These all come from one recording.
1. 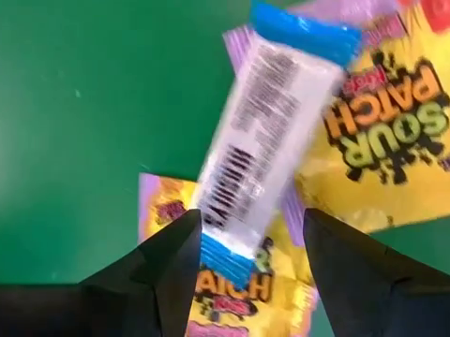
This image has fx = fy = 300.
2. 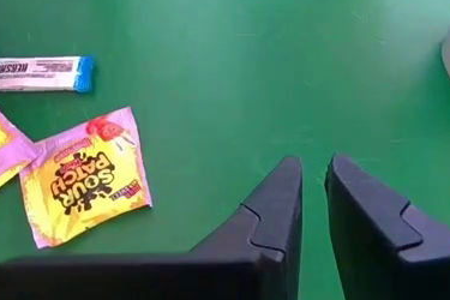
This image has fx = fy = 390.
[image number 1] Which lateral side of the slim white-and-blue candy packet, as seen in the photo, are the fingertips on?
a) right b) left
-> b
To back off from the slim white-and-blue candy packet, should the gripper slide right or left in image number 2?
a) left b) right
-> b
